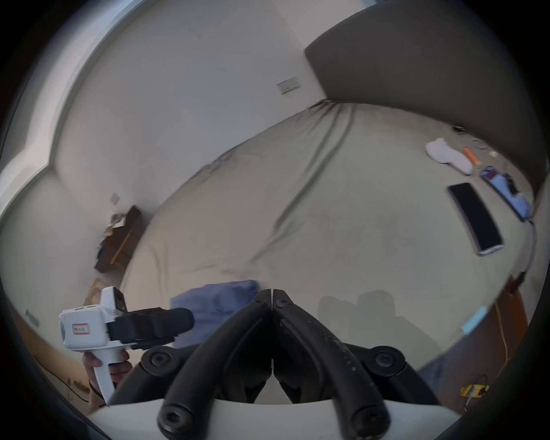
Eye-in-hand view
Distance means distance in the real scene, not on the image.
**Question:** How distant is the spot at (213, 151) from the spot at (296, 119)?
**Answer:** 75.2 cm.

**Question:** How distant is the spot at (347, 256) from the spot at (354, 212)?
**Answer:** 9.7 cm.

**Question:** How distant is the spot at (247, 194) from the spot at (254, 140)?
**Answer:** 74.2 cm.

